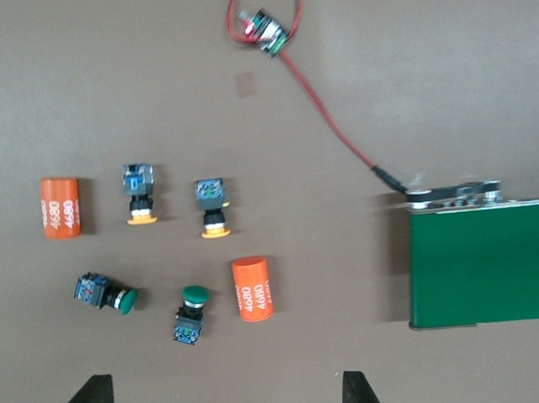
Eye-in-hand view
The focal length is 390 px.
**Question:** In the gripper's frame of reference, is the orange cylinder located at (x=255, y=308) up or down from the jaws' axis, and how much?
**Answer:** 68 mm down

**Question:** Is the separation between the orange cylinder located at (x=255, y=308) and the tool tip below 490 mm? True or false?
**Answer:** true

